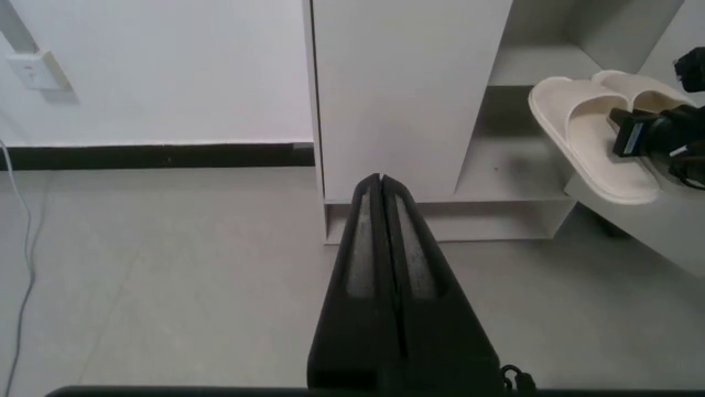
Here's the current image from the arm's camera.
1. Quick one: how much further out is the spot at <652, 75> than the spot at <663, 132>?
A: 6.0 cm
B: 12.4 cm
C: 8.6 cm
B: 12.4 cm
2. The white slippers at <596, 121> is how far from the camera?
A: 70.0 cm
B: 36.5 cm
B: 36.5 cm
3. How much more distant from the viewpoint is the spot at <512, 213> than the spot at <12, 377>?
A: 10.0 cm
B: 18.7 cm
B: 18.7 cm
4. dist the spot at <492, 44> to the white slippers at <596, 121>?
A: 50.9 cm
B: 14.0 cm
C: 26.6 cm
B: 14.0 cm
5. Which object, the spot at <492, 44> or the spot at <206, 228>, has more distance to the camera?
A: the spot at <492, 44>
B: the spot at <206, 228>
B: the spot at <206, 228>
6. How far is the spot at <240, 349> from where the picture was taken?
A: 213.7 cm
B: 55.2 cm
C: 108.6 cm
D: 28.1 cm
B: 55.2 cm
